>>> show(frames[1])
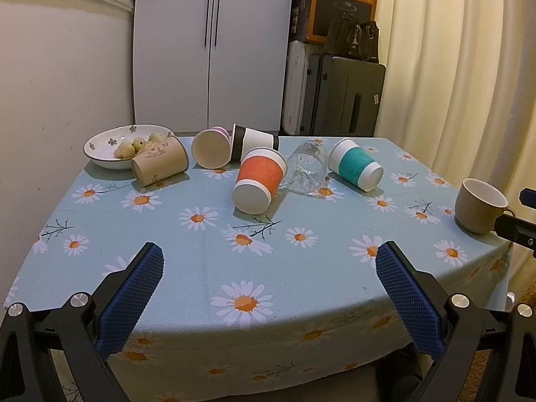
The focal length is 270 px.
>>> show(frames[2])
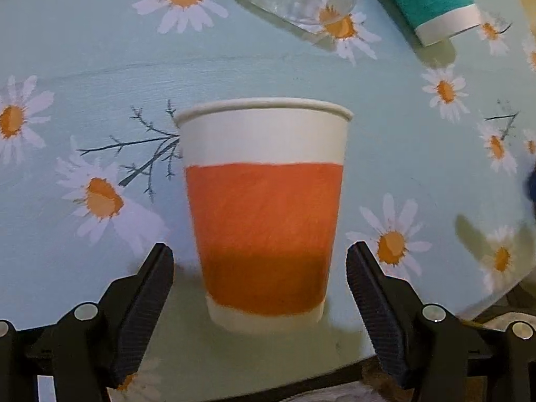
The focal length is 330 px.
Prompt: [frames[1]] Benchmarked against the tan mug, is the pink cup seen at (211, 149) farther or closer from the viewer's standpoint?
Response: Farther

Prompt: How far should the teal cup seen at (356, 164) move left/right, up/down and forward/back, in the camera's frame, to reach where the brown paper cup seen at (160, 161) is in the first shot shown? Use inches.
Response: Left 13.1 inches, up 0.2 inches, back 1.9 inches

